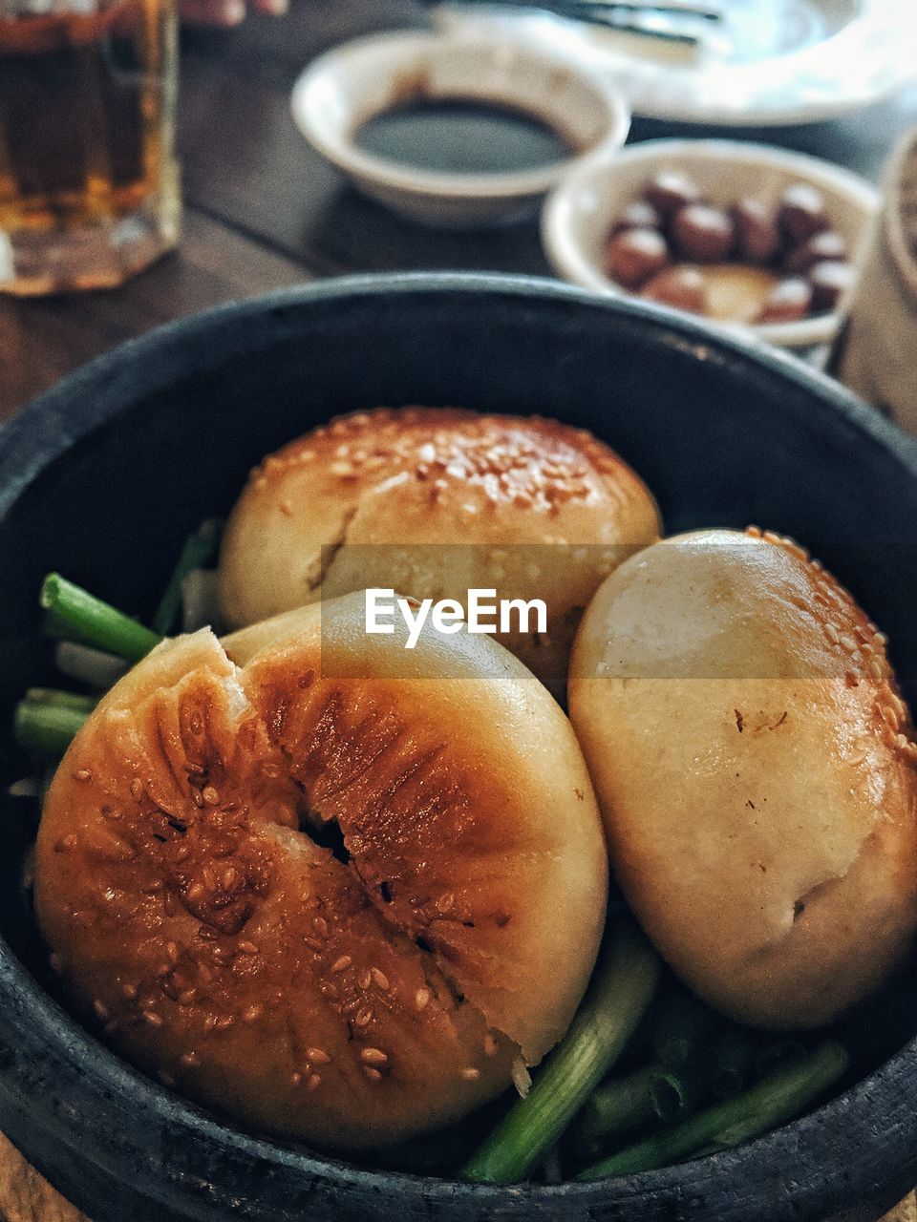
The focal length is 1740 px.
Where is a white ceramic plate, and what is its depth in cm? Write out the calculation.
Position in the image: (453, 77)
Opposite edges: (293, 109), (629, 123)
Size in the image = sqrt((629 - 293)^2 + (123 - 109)^2) = 336 px
True size ≈ 9.1 cm
Depth = focal length * true size / size in the image = 1740 * 9.1 / 336 = 47.1 cm
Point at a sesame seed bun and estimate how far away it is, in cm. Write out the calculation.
Position in the image: (324, 874)
Opposite edges: (40, 840), (603, 908)
Size in the image = sqrt((603 - 40)^2 + (908 - 840)^2) = 567 px
True size ≈ 8.5 cm
Depth = focal length * true size / size in the image = 1740 * 8.5 / 567 = 26.1 cm
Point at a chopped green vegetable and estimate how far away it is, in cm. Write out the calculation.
Position in the image: (733, 1116)
Opposite edges: (576, 1177), (847, 1062)
Size in the image = sqrt((847 - 576)^2 + (1177 - 1062)^2) = 294 px
True size ≈ 4.5 cm
Depth = focal length * true size / size in the image = 1740 * 4.5 / 294 = 26.6 cm
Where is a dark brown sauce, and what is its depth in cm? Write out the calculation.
Position in the image: (462, 137)
Opposite edges: (357, 132), (570, 147)
Size in the image = sqrt((570 - 357)^2 + (147 - 132)^2) = 214 px
True size ≈ 5.8 cm
Depth = focal length * true size / size in the image = 1740 * 5.8 / 214 = 47.2 cm
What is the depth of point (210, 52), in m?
0.510
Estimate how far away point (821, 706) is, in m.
0.267
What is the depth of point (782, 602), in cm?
27.7
